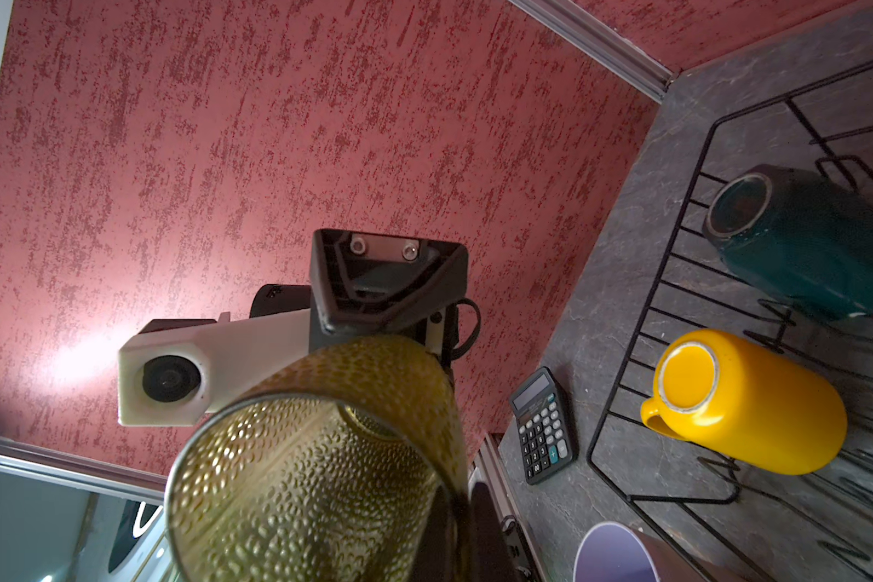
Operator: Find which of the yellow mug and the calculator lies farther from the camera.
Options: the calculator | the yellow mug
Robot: the calculator
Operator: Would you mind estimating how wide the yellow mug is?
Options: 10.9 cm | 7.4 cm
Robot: 7.4 cm
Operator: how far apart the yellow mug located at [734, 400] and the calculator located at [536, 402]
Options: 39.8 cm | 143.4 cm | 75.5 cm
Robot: 39.8 cm
